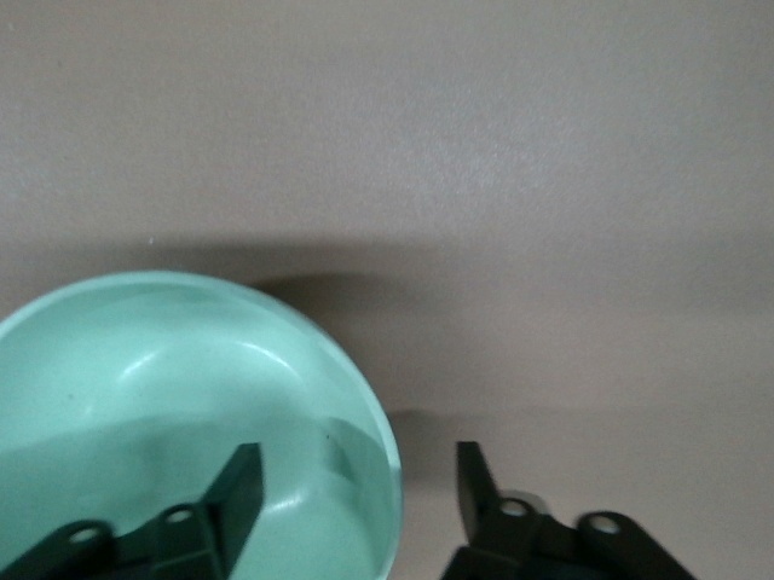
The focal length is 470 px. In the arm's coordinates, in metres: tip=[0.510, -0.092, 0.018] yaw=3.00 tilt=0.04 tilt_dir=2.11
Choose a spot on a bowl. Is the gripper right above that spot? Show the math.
Bowl: at (145, 387)
Where the gripper would land: (359, 452)
Offset right in the image ≈ -0.080 m
Offset up in the image ≈ 0.023 m
Image right, in the arm's axes = (cos(yaw), sin(yaw)) = (cos(3.00), sin(3.00)) = (-0.990, 0.141)
Image up, in the arm's axes = (-sin(yaw), cos(yaw)) = (-0.141, -0.990)
Move = offset right × image right + offset up × image up = -0.080 × (-0.990, 0.141) + 0.023 × (-0.141, -0.990) = (0.076, -0.034) m
Goal = tip + move = (0.510, -0.092) + (0.076, -0.034) = (0.586, -0.126) m
Distance to move = √(0.076² + (-0.034)²) = 0.083 m
Lined up (within 0.02 m)? 0.083 ≥ 0.02, so no
